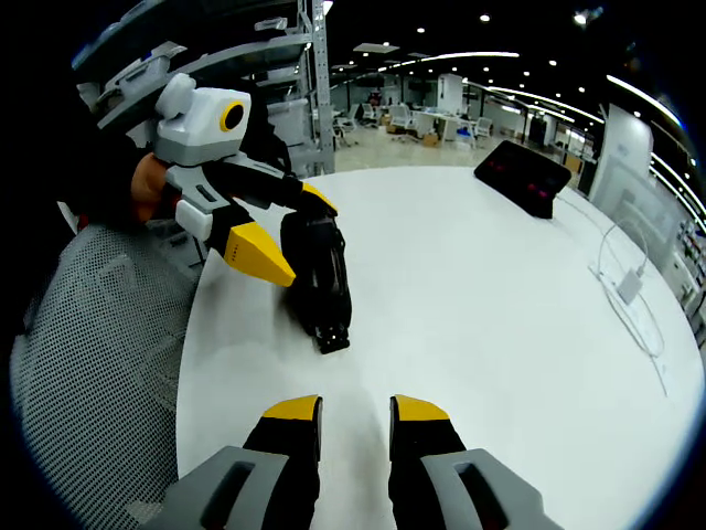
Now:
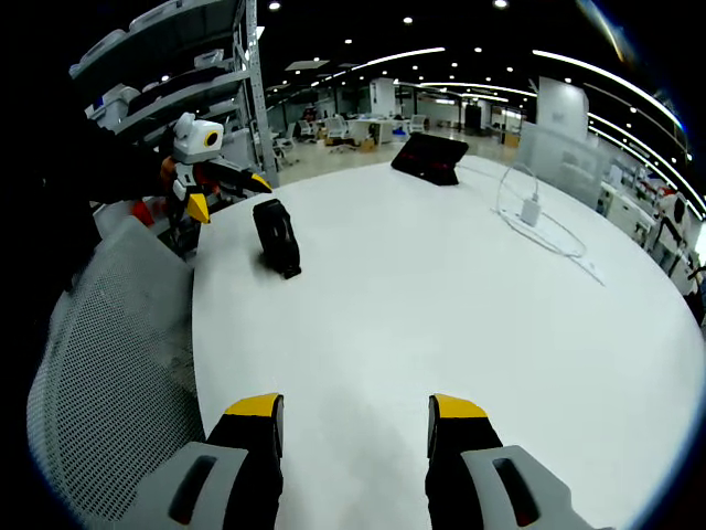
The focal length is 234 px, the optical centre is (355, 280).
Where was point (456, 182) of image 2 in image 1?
[550, 217]
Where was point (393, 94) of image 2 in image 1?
[460, 92]
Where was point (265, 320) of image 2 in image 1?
hidden
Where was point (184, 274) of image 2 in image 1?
[186, 285]
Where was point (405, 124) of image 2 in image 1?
[470, 125]
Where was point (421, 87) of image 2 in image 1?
[490, 91]
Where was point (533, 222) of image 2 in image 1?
[629, 300]
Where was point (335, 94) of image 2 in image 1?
[402, 82]
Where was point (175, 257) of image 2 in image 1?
[178, 259]
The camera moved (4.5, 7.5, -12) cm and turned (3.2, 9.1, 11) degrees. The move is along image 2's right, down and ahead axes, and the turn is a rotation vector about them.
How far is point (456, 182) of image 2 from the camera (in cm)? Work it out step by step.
Same point in image 1: (550, 217)
Lens distortion: too large to triangulate
Depth ≈ 49.8 cm
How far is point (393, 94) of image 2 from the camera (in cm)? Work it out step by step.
Same point in image 1: (460, 92)
Lens distortion: too large to triangulate
Depth ≈ 438.5 cm
